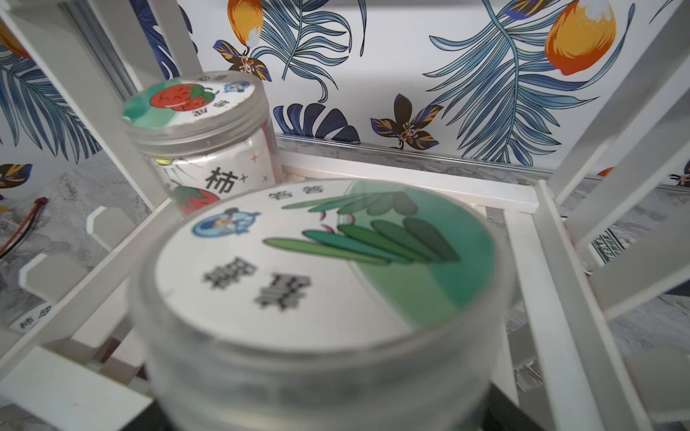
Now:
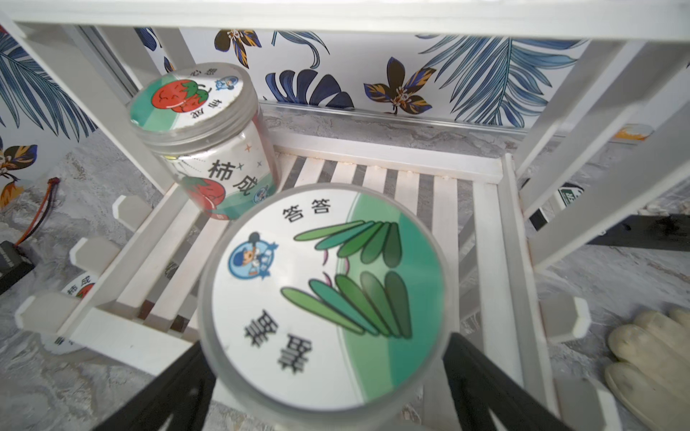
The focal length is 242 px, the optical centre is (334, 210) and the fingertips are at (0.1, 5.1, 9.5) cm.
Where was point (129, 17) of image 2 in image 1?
out of view
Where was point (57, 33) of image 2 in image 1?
[51, 13]
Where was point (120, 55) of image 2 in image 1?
[122, 52]
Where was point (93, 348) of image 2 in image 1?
[23, 405]
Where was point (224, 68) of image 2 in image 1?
[235, 75]
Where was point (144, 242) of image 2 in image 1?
[120, 265]
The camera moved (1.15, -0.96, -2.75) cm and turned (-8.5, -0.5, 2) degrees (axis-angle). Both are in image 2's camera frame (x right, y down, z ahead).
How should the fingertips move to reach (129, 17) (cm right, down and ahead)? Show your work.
In image 1: out of view, so can't triangulate
Estimated depth: about 9.4 cm
Right of the camera: about -8.0 cm
Down from the camera: about -7.0 cm
From the fingertips = (right, down, depth) - fingertips = (-8.0, -7.0, 9.4) - (0.1, 5.1, 9.5) = (-8.1, -12.1, -0.1) cm
If I closed now, would that point be between the fingertips? no
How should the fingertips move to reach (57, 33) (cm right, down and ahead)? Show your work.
In image 1: (51, 13)
Lens distortion: small
With the camera's turn undone = (51, 13) rotated by (8.5, 0.5, -2) degrees = (7, -40)
Shift in y = -40 - 33 = -73 px
Pixels from centre = -40 - 210 = -250 px
Depth = (focal length * move down - pixels from centre * move ahead) / shift = (242 * (-0.96) - (-250) * (-2.75)) / (-73) = (-232.32 - 687.5) / (-73) = -919.82 / (-73) = 12.6 cm
Right of the camera: about -14.5 cm
Down from the camera: about -8.7 cm
From the fingertips = (right, down, depth) - fingertips = (-14.5, -8.7, 12.6) - (0.1, 5.1, 9.5) = (-14.6, -13.8, 3.1) cm
If I closed now, would that point be between the fingertips? no
